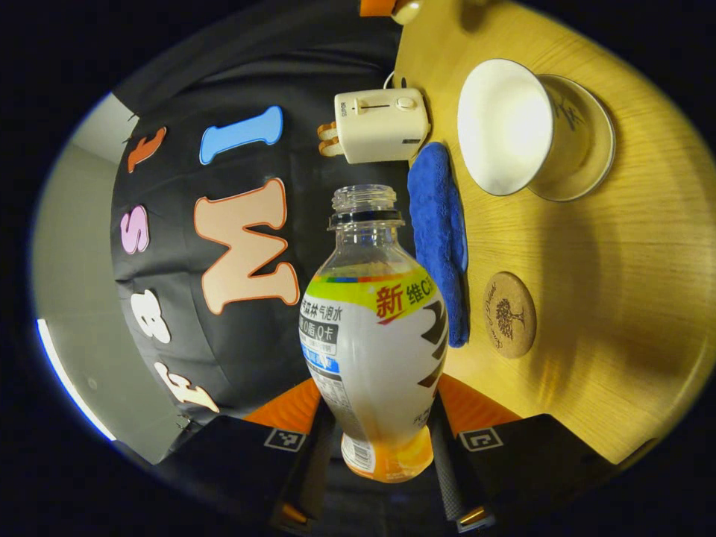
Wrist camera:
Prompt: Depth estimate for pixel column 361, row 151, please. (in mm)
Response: about 502 millimeters

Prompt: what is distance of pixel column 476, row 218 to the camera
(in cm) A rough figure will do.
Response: about 28 centimeters

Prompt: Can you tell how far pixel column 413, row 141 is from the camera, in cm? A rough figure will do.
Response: about 44 centimeters

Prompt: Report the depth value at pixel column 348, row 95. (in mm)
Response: about 349 millimeters

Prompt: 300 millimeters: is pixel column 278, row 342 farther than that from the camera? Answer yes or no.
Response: yes

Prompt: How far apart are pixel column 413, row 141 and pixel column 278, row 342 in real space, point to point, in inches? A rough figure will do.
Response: about 30 inches

